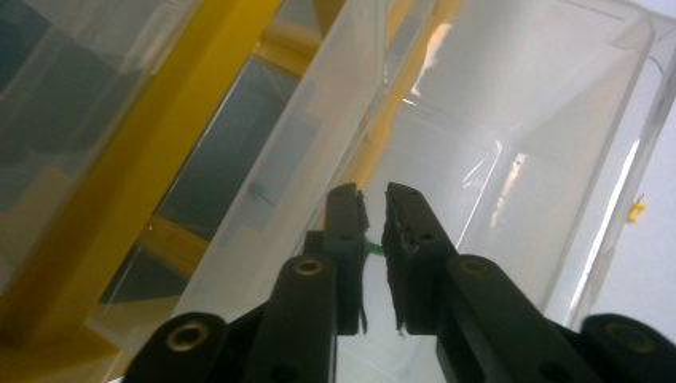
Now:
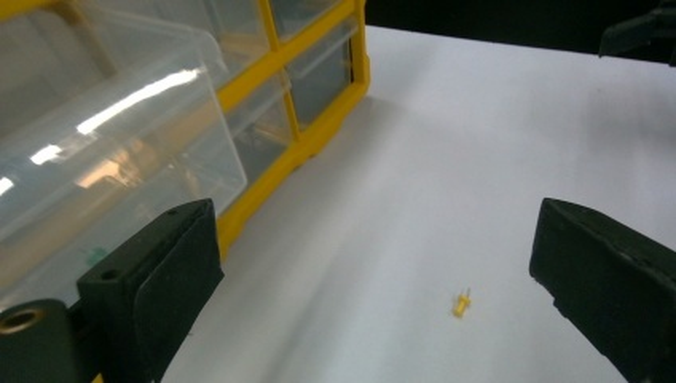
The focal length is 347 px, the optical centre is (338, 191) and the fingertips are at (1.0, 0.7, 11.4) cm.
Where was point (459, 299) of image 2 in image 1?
[631, 206]
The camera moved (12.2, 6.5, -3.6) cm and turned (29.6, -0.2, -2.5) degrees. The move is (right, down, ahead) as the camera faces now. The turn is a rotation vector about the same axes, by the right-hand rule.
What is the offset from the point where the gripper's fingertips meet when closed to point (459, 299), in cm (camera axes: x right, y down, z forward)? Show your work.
In image 1: (631, 206)
Lens distortion: small
Corrected for the turn = (631, 206) rotated by (-29.6, 0.2, 2.5) degrees = (684, 426)
Parallax in x = 684 − 459 = 225 px
Pixels from centre = 684 − 338 = 346 px
Depth = (focal length × move right − pixels from centre × move ahead) ÷ parallax = (347 × 12.2 − 346 × (-3.6)) ÷ 225 = (4233.4 − (-1245.6)) ÷ 225 = 5479 ÷ 225 = 24.4 cm
Right of the camera = (x − centre x) × depth ÷ focal length = (459 − 338) × 24.4 ÷ 347 = 8.5 cm
Down from the camera = (y − centre y) × depth ÷ focal length = (299 − 191) × 24.4 ÷ 347 = 7.6 cm
Offset = (right, down, depth) − fingertips = (8.5, 7.6, 24.4) − (1.0, 0.7, 11.4) = (7.5, 6.9, 13.0) cm
Between the fingers? no
